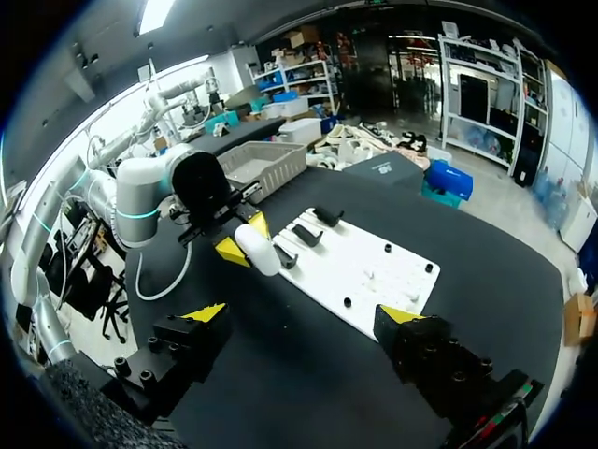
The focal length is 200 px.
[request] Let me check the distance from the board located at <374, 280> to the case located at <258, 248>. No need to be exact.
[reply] 20 cm
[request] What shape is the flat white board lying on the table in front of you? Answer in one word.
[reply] Rectangular
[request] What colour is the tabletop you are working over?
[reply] Dark grey or black
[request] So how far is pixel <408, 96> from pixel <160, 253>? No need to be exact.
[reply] 460 cm
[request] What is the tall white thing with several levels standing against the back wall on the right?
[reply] A shelving unit
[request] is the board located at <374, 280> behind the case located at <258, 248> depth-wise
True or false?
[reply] true
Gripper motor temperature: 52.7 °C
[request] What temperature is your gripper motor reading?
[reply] 52.7 °C
